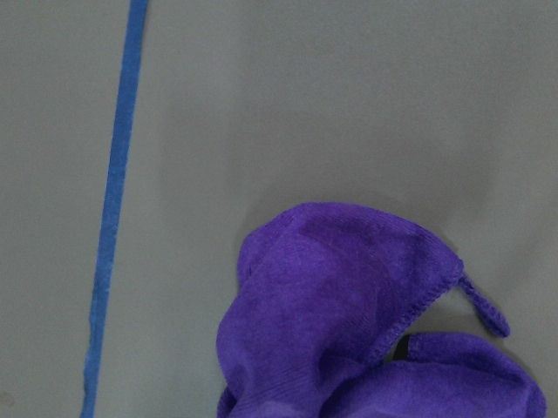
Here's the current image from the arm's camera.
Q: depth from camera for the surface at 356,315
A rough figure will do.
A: 16 cm
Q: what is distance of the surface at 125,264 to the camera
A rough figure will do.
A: 23 cm
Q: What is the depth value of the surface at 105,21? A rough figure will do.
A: 20 cm
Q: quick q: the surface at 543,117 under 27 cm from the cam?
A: yes
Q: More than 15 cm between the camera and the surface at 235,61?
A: yes
